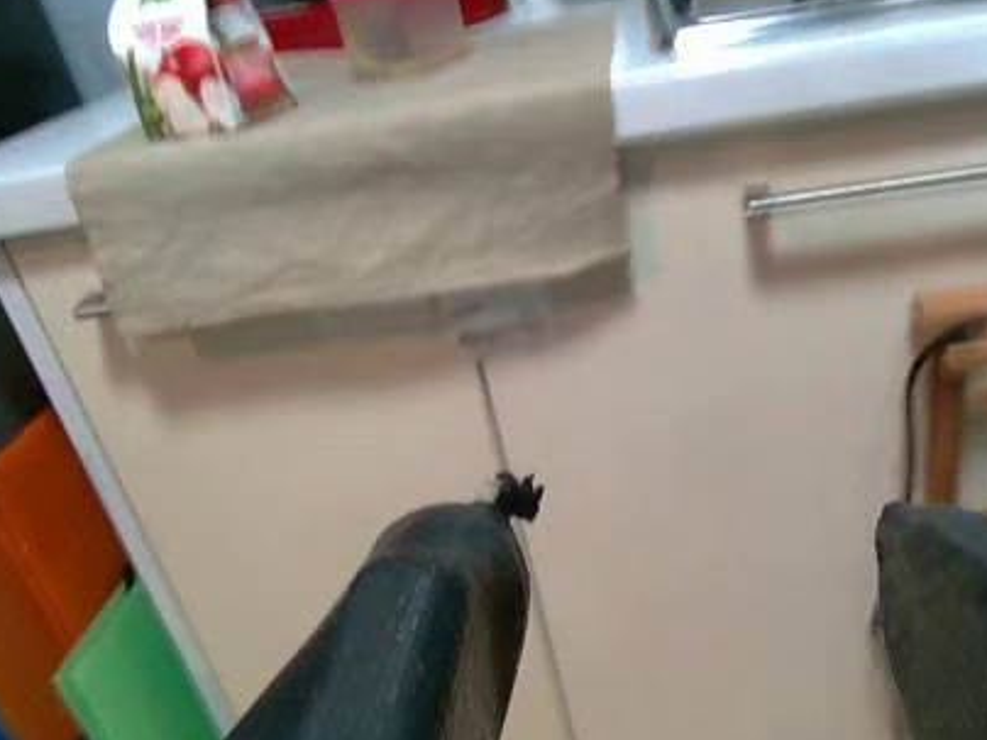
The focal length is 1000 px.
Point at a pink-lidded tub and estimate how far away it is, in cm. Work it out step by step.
Location: (396, 15)
Endpoints: (341, 33), (457, 4)
Size in the image = sqrt((457 - 341)**2 + (33 - 4)**2) = 120 px
True size ~ 8.2 cm
Distance = focal length * true size / size in the image = 1000 * 8.2 / 120 = 68.3 cm
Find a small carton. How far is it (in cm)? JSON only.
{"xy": [174, 32], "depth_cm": 58.8}
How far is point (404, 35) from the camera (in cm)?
68.6
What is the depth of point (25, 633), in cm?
74.4
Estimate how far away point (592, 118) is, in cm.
58.9
